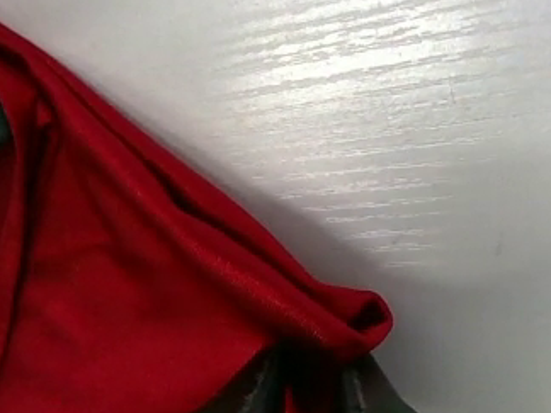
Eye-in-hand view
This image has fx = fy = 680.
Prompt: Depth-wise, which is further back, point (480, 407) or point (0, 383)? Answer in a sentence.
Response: Checking point (480, 407) against point (0, 383), the farther from the camera turns out to be point (0, 383).

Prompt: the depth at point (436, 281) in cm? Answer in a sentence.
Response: The photo places point (436, 281) at a depth of 13.5 cm.

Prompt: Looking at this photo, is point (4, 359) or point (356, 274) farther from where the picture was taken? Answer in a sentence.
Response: Between point (4, 359) and point (356, 274), the object deeper in the scene is point (4, 359).

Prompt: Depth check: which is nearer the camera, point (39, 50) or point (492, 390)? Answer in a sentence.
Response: In the depth comparison of point (39, 50) and point (492, 390), the closer one is point (492, 390).

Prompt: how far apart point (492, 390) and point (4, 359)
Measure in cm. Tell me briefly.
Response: Straight-line distance, point (492, 390) to point (4, 359): 12.8 cm.

